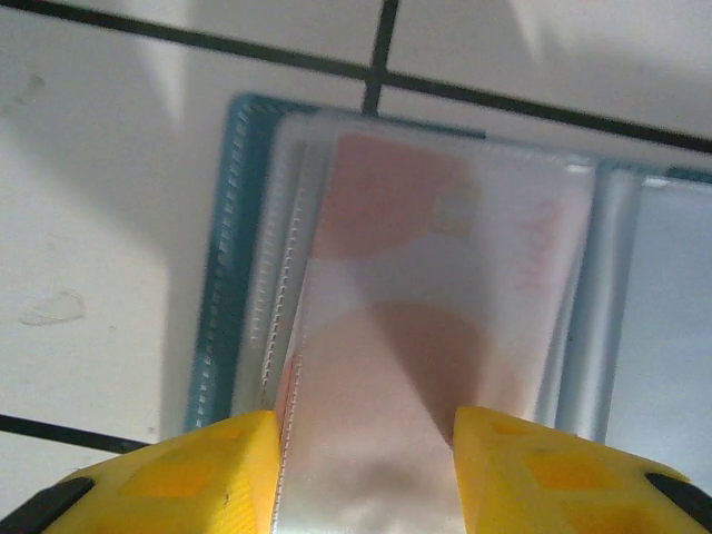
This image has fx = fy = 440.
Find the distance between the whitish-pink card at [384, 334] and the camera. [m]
0.09
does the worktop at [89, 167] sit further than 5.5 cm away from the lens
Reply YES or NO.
YES
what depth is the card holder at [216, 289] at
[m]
0.11
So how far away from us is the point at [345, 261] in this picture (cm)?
9
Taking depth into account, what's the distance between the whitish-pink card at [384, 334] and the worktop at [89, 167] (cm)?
8
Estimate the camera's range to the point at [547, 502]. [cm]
6
